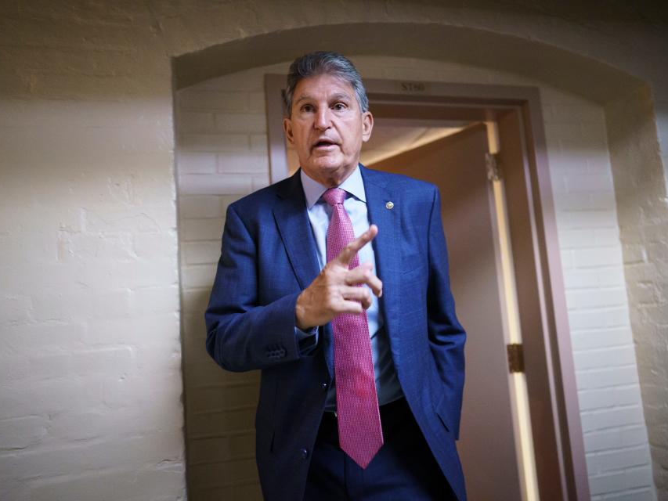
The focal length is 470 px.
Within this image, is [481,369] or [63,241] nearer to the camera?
[63,241]

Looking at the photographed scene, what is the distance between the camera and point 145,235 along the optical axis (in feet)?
5.14

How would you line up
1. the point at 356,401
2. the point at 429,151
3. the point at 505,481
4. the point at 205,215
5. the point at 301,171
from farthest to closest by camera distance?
the point at 429,151, the point at 505,481, the point at 205,215, the point at 301,171, the point at 356,401

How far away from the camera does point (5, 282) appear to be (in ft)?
4.82

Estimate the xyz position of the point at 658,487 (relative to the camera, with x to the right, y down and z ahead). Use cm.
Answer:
(149, 109, 215)

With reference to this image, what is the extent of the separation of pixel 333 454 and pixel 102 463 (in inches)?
29.0

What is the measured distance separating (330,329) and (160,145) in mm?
887

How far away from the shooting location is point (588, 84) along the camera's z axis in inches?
88.9

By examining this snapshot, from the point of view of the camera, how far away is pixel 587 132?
234 centimetres

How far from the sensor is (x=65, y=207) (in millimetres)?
1533

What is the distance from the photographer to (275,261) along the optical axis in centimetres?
138

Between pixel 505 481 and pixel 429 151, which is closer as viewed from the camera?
pixel 505 481

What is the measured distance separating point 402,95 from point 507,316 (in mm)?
1210

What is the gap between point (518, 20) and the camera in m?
2.03

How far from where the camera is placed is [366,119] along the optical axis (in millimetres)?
1553

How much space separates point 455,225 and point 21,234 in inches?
79.5

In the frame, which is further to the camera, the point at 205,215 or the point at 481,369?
the point at 481,369

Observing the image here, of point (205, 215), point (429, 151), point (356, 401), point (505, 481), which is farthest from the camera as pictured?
point (429, 151)

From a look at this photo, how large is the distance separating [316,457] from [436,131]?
247 centimetres

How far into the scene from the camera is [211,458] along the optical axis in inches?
69.7

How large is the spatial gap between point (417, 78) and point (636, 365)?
5.63ft

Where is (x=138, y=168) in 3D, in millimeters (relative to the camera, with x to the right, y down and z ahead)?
(-670, -280, 1591)

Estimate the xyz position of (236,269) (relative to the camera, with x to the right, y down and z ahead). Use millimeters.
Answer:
(-291, 57, 1382)
